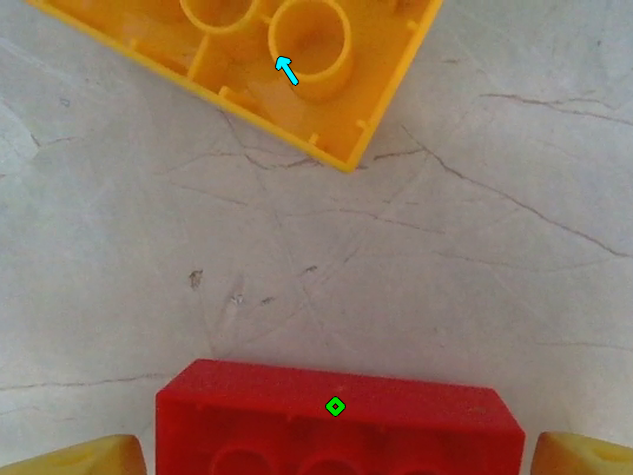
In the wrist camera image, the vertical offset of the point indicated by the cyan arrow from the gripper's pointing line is 7 centimeters up.
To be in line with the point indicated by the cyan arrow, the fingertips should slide 1 centimeter left.
